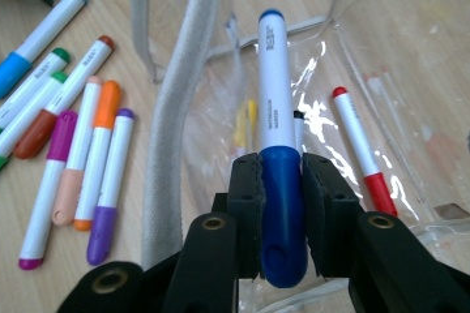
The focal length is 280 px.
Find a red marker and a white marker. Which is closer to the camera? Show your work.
Red marker: at (375, 181), depth ≈ 25.5 cm
White marker: at (31, 256), depth ≈ 22.4 cm
Compare the depths: 22.4 < 25.5
Answer: white marker
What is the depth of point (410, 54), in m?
0.300
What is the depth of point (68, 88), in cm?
25.5
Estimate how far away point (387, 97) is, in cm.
28.7
